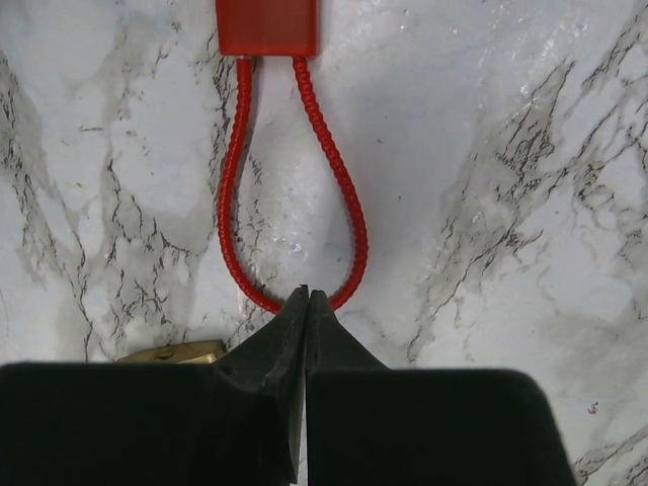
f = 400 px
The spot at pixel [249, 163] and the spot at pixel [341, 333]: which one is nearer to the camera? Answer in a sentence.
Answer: The spot at pixel [341, 333] is closest.
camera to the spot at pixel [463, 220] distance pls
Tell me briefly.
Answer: Roughly 160 mm from the viewpoint.
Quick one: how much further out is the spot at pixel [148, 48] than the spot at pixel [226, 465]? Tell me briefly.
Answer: Approximately 105 mm.
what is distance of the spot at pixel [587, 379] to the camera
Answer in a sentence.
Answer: That's 181 mm.
